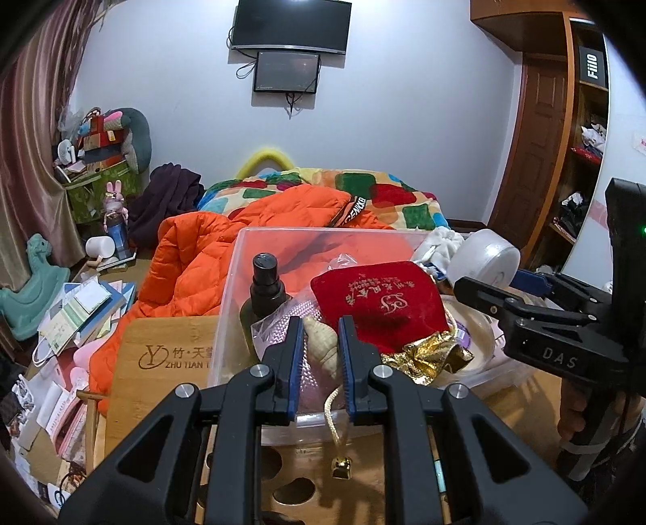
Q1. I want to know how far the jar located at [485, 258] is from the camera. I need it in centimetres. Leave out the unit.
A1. 14.8

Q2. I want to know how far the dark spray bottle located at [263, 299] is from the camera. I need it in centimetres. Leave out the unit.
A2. 13.8

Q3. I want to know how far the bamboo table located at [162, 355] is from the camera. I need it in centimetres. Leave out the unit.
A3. 16.5

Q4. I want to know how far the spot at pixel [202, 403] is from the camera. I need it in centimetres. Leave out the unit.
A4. 6.1

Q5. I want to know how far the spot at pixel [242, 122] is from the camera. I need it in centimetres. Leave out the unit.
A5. 137.7

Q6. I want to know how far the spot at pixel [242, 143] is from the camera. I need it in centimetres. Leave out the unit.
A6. 145.8

